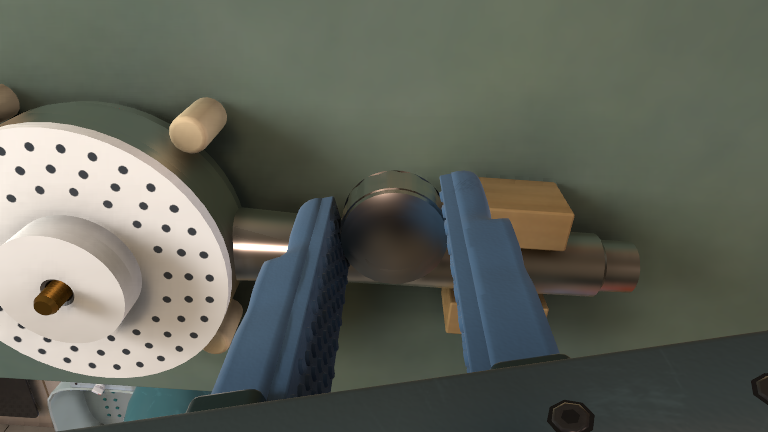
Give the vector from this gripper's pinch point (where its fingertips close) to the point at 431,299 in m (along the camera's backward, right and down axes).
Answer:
(-0.093, 0.019, 0.039)

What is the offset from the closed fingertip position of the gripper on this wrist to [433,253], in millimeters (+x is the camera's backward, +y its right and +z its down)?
(9, 11, 11)

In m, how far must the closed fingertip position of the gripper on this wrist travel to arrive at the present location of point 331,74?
0.07

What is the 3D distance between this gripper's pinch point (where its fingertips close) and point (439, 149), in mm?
66

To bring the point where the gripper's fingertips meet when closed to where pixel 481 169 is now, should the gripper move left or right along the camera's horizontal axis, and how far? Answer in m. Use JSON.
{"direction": "right", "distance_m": 0.037}

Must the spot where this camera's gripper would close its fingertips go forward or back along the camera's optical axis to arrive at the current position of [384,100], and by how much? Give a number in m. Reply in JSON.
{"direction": "forward", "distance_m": 0.048}

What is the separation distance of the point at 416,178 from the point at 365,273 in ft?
0.10

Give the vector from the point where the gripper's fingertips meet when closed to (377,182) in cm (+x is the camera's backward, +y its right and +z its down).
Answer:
(0.9, -0.4, -0.9)

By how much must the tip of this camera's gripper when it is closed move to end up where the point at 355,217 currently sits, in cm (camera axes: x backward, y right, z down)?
(1.3, -1.0, 0.1)

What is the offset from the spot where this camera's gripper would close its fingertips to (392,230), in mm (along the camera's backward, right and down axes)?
(13, 0, 4)

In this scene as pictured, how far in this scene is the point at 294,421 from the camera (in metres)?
0.06

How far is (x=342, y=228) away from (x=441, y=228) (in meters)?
0.03

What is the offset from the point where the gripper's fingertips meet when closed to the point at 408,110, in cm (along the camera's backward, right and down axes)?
(-5.0, 0.7, -4.0)

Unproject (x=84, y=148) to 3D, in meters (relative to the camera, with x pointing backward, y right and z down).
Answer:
(-0.171, -0.097, -0.022)

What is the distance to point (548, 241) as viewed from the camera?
197 mm

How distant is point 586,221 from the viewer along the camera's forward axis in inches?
8.81

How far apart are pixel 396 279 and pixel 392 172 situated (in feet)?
0.10

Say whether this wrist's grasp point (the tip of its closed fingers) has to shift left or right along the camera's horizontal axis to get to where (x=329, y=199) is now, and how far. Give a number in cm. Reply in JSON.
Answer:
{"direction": "left", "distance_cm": 1.8}

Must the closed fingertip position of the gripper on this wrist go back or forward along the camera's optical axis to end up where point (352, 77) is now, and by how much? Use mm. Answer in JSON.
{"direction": "forward", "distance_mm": 44}

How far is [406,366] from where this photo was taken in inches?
10.50
